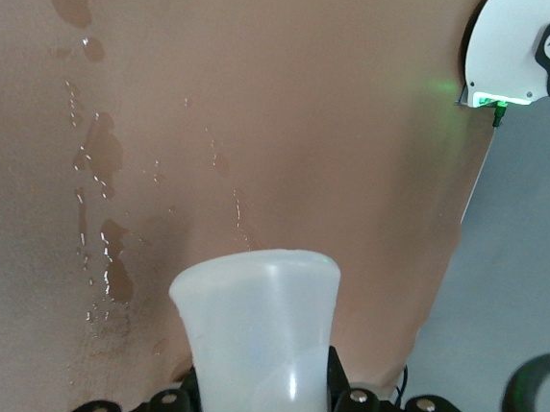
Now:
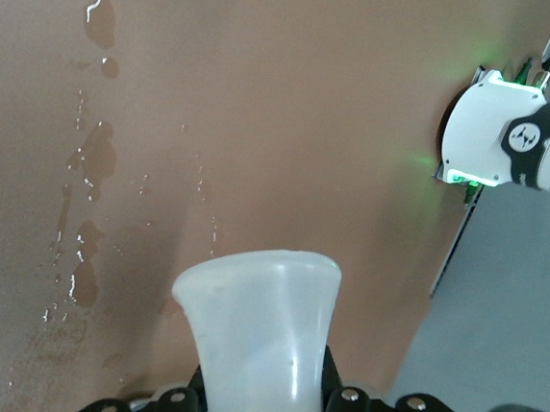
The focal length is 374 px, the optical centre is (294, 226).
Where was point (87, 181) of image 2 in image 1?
[97, 179]
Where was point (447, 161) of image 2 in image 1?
[472, 84]
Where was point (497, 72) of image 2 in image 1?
out of view
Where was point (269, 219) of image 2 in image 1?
[291, 181]
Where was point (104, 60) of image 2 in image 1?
[85, 42]
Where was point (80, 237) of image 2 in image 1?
[103, 237]
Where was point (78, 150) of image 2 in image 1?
[81, 148]
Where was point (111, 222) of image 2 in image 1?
[131, 216]
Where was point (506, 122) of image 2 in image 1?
[540, 28]
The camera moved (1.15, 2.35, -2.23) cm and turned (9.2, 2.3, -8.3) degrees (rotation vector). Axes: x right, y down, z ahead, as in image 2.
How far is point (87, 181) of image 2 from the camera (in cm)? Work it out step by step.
In image 1: (97, 179)
Lens distortion: small
With the camera's turn undone = (97, 179) rotated by (-9.2, -2.3, 8.3) degrees = (85, 210)
Parallax in y = 210 - 181 = 29 px
Pixels from centre = 210 - 226 = -16 px
Depth = (focal length × move down - pixels from centre × move ahead) / parallax = (374 × 2.35 - (-16) × (-2.23)) / 29 = (878.9 - 35.68) / 29 = 843.22 / 29 = 29.1 cm
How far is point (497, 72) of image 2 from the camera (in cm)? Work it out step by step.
In image 1: out of view, so can't triangulate
Depth by eye ≈ 57.6 cm
